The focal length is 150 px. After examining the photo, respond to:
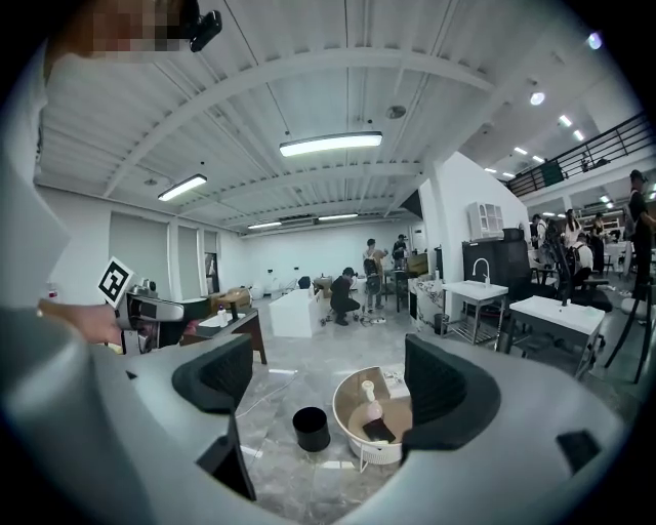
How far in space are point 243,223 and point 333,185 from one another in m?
3.120

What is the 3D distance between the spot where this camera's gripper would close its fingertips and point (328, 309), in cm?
385.0

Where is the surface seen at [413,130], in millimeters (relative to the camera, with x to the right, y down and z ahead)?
(1223, -1797, 1612)

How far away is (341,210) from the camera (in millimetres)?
4629

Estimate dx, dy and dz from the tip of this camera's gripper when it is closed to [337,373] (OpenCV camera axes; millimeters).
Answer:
(141, 1230, 1397)

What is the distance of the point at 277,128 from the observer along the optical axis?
5.047 ft

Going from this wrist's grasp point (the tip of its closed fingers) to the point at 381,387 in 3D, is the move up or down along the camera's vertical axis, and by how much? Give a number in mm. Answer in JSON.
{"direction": "down", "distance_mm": 850}

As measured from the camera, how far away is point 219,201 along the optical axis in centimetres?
290.4

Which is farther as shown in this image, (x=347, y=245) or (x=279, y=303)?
(x=347, y=245)

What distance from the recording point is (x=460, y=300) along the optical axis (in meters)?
1.884

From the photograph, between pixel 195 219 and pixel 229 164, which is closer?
pixel 229 164

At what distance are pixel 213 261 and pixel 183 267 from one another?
1192 millimetres

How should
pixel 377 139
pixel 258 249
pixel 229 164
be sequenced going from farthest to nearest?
pixel 258 249 → pixel 229 164 → pixel 377 139

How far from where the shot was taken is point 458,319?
1.870 metres

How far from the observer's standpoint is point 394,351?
1.789 metres

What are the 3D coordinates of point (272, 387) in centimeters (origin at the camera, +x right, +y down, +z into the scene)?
(-56.1, 133.7, 130.2)

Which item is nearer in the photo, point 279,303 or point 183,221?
point 279,303

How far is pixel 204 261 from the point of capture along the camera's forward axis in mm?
4119

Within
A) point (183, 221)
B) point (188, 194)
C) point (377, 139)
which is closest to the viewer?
point (377, 139)

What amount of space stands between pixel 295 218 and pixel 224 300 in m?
3.161

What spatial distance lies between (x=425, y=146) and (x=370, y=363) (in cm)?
327.7

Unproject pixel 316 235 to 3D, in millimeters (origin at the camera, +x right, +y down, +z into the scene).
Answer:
(-307, -773, 4884)

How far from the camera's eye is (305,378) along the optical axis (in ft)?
4.734

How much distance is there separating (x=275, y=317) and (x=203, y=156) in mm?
2849

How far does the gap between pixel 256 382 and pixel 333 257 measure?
3927 millimetres

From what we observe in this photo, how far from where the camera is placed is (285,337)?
248.4 cm

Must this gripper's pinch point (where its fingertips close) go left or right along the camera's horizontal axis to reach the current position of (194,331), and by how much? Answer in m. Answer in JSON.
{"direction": "left", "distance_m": 1.121}
